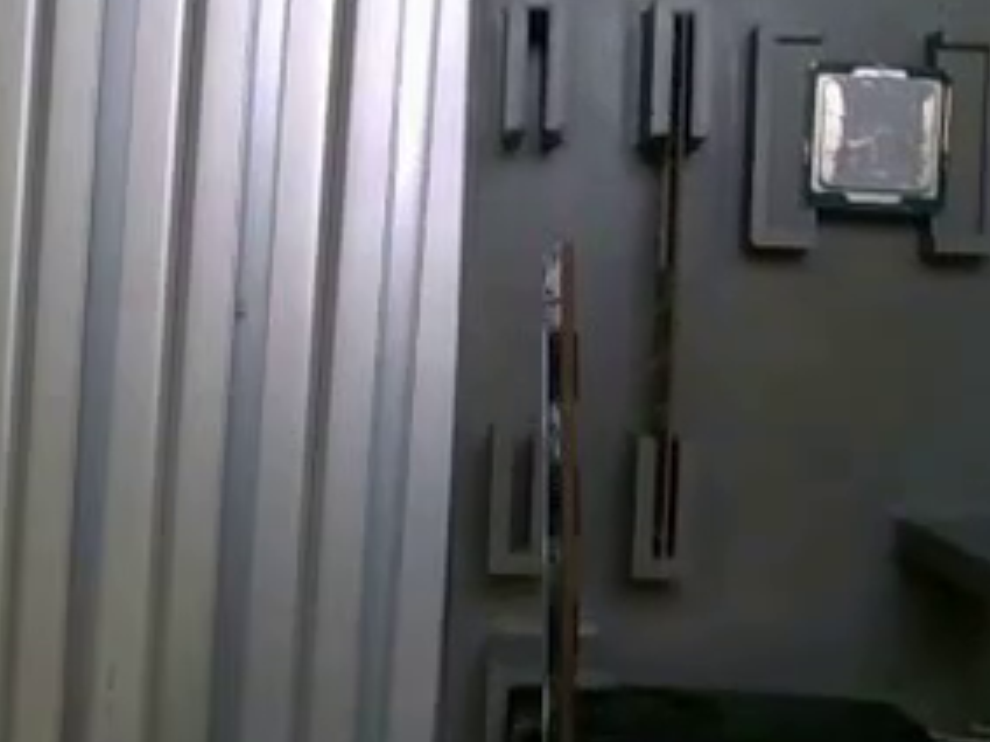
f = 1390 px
How wide must the gripper open to fit around the processor chip?
A. 0.071 m
B. 0.033 m
C. 0.007 m
D. 0.015 m
B. 0.033 m
